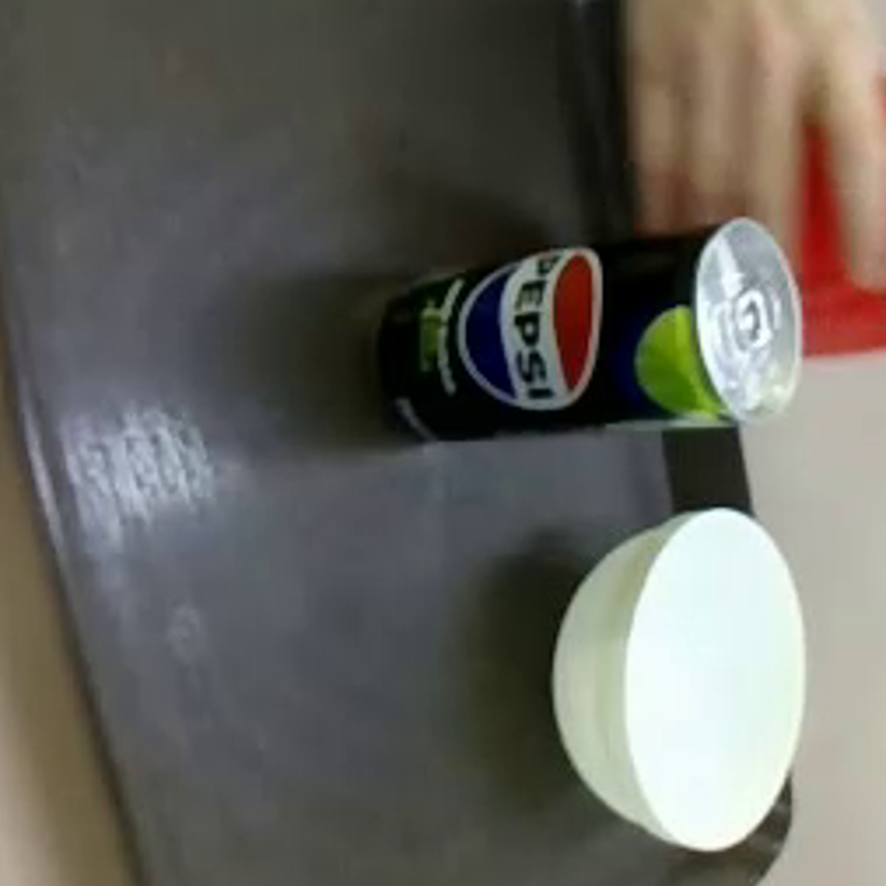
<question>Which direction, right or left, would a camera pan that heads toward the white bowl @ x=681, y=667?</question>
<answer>Right</answer>
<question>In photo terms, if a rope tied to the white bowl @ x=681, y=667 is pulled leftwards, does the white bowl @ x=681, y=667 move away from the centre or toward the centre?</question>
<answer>Toward the centre</answer>
